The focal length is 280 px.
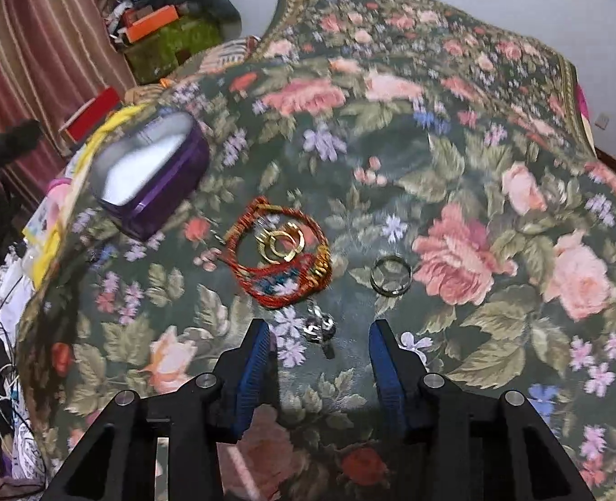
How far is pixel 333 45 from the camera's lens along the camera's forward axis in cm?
43.0

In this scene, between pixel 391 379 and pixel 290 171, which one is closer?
pixel 391 379

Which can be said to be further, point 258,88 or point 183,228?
point 258,88

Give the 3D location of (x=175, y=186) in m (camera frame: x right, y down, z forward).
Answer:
(-0.087, -0.042, 0.168)

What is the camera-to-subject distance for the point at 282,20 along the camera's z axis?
1.493 ft

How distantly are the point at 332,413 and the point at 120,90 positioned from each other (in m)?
1.894

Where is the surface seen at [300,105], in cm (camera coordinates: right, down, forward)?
(-0.5, -10.2, 18.0)

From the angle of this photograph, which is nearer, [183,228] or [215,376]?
[215,376]

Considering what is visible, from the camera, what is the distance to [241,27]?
4.070ft

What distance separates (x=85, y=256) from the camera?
0.522 ft

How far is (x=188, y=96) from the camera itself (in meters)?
0.256

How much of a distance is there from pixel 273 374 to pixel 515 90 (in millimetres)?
607

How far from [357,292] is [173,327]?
3.81 inches

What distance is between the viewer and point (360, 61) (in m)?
0.221

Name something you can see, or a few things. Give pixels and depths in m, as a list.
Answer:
- small silver charm [318,327]: 0.125 m

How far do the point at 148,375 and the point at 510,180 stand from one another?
0.230 metres

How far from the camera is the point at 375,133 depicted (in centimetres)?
15.7

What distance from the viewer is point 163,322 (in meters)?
0.133
